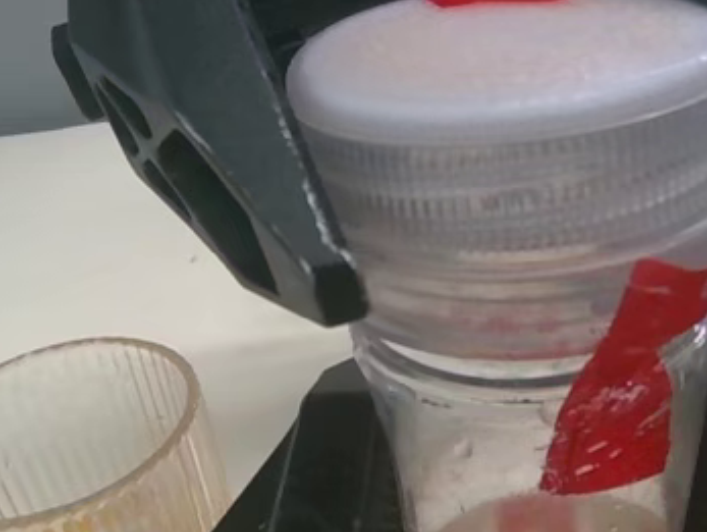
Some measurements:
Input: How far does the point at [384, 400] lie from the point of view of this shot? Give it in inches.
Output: 2.5 in
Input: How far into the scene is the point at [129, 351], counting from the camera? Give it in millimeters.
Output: 224 mm
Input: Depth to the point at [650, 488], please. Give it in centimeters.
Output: 6.3 cm
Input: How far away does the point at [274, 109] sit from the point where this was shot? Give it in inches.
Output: 2.5 in
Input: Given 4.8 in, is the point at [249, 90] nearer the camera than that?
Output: Yes
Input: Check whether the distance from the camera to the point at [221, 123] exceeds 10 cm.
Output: No
